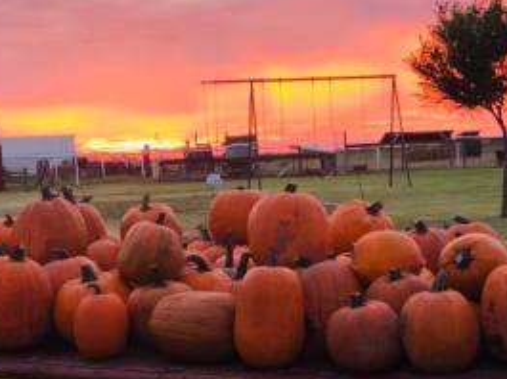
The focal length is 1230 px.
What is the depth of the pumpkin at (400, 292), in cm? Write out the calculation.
Opposite edges: (365, 296), (430, 278)
Actual span: about 24.6 cm
Apparent span = sqrt((430 - 365)^2 + (296 - 278)^2) = 67 px
Depth = focal length * actual span / apparent span = 1230 * 24.6 / 67 = 451.6 cm
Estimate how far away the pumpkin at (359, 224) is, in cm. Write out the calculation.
Opposite edges: (331, 247), (390, 216)
Actual span: about 28.9 cm
Apparent span = sqrt((390 - 331)^2 + (247 - 216)^2) = 67 px
Depth = focal length * actual span / apparent span = 1230 * 28.9 / 67 = 530.6 cm
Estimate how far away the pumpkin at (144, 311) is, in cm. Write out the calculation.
Opposite edges: (180, 282), (137, 341)
Actual span: about 29.0 cm
Apparent span = sqrt((180 - 137)^2 + (341 - 282)^2) = 73 px
Depth = focal length * actual span / apparent span = 1230 * 29.0 / 73 = 488.6 cm
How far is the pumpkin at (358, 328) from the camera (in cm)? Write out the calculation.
Opposite edges: (358, 293), (358, 373)
Actual span: about 27.1 cm
Apparent span = 373 - 293 = 80 px
Depth = focal length * actual span / apparent span = 1230 * 27.1 / 80 = 416.7 cm
